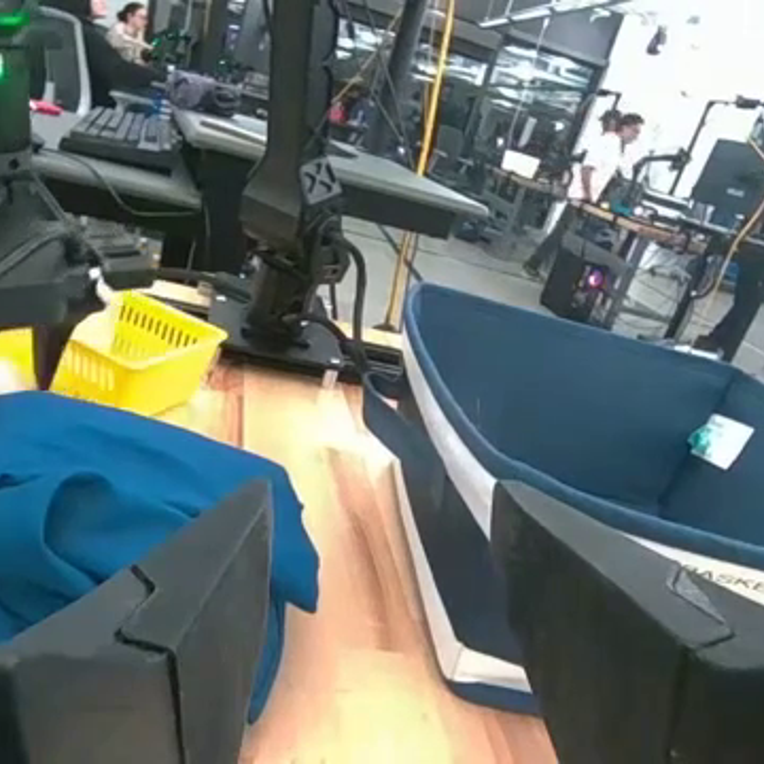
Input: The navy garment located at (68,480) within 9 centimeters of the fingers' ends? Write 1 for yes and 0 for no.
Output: 0
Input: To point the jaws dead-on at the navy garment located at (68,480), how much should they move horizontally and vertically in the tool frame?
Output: left: 9.9 centimeters and down: 5.7 centimeters
